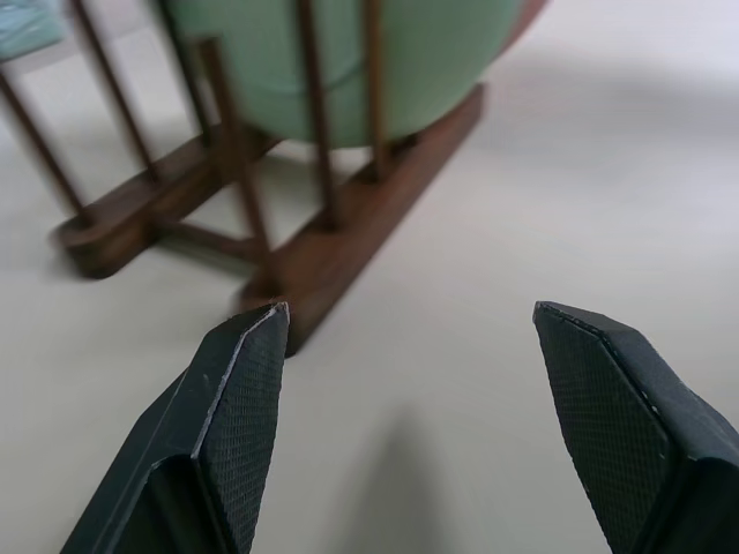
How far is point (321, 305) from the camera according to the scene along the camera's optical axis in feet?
0.537

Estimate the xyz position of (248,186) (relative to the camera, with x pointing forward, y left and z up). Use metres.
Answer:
(0.131, 0.035, 0.027)

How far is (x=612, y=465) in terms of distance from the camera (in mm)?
72

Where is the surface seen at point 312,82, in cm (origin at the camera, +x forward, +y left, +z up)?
(13.9, 1.8, 6.0)

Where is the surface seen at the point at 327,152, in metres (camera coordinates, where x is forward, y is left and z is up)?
(0.153, 0.014, 0.042)

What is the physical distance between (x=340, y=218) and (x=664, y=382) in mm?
124

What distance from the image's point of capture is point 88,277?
0.195 metres

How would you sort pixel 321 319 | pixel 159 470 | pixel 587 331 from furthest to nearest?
pixel 321 319 → pixel 587 331 → pixel 159 470

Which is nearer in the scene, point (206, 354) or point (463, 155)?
point (206, 354)

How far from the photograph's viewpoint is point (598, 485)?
0.250 ft

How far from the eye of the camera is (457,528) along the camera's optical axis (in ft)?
0.370

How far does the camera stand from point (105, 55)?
15.5 cm

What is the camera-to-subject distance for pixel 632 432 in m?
0.067

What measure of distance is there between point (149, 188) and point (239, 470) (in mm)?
176

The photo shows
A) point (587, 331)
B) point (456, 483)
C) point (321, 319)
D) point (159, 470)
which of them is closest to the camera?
point (159, 470)

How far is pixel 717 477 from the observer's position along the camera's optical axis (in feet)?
0.186

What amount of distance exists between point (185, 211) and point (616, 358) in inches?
7.84

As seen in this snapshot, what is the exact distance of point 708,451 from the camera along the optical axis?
57mm

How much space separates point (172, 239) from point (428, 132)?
0.438 feet

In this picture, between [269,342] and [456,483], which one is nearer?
[269,342]

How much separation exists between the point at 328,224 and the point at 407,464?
89 mm

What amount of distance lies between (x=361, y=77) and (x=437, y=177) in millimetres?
89

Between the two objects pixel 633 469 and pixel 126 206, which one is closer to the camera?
pixel 633 469
